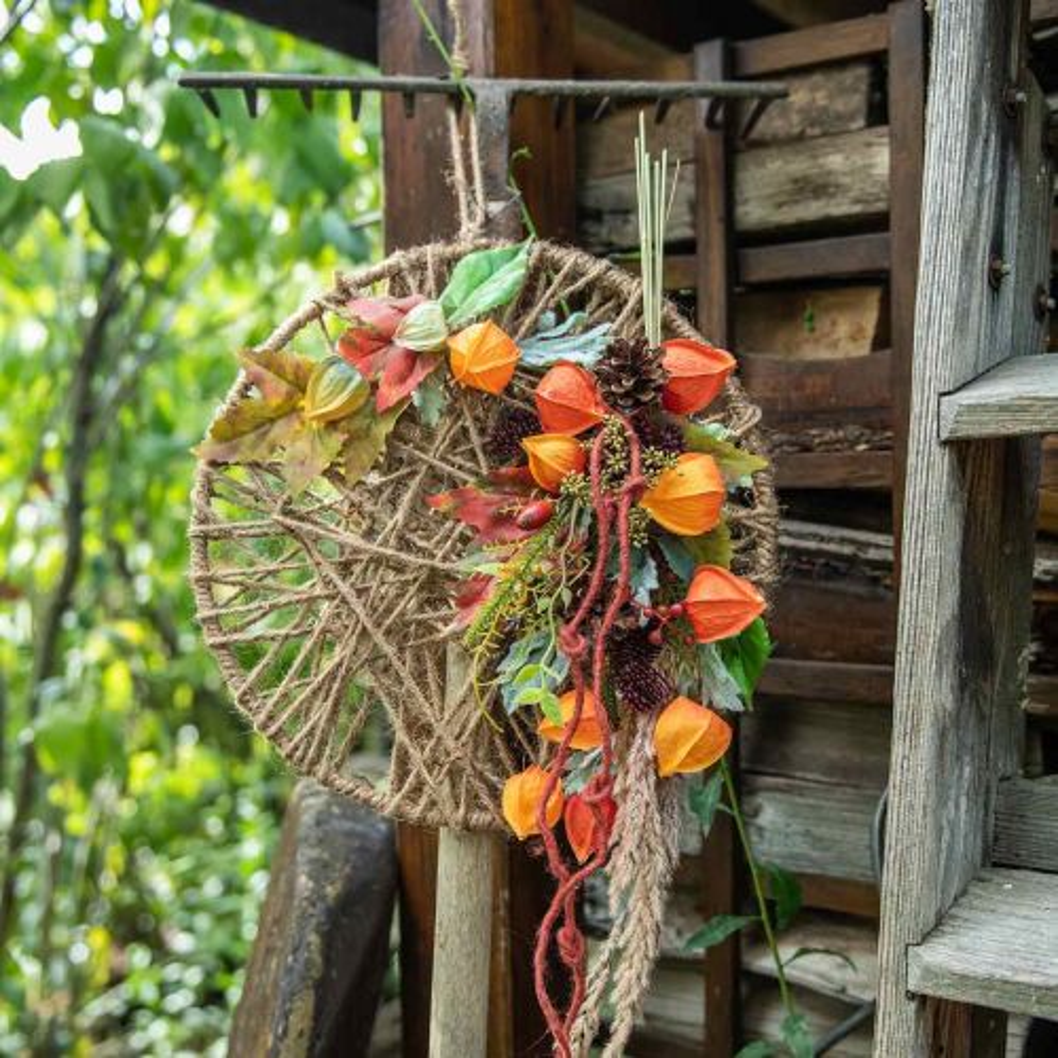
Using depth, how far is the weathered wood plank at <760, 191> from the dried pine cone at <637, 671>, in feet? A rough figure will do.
Best guess: 2 feet.
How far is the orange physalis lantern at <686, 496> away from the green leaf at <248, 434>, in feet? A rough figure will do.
About 1 foot.
